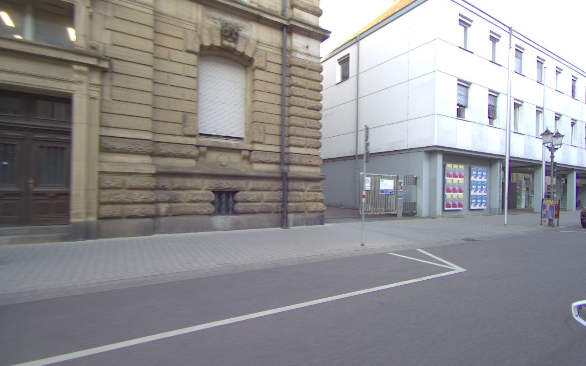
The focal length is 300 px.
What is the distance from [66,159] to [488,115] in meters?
22.0

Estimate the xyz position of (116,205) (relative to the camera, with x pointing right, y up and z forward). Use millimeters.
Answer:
(-4908, -536, 8253)

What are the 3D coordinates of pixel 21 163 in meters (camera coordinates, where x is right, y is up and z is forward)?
(-7.02, 0.55, 7.70)

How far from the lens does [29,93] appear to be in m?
7.75

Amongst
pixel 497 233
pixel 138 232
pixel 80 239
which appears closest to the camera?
pixel 80 239

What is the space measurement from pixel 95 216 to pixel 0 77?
3.69 m

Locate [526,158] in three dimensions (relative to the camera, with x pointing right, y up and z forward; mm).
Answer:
(16333, 1820, 21212)

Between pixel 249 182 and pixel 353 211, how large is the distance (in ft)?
27.0

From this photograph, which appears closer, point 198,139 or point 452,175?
point 198,139

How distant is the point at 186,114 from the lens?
30.9ft

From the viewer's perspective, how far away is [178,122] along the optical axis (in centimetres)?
941

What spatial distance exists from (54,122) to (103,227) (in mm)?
2991

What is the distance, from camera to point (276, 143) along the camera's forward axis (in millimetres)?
11202

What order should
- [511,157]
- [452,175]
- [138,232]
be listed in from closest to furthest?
[138,232], [452,175], [511,157]

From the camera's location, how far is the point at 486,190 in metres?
19.9

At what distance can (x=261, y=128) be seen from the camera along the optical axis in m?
10.8

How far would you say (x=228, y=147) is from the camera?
34.5ft

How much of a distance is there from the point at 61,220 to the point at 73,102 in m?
3.04

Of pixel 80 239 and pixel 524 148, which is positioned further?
pixel 524 148

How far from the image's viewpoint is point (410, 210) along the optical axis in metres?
16.9

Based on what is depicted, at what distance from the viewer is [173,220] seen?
30.1 ft

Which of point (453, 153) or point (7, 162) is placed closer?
point (7, 162)

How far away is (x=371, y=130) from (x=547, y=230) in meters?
10.4
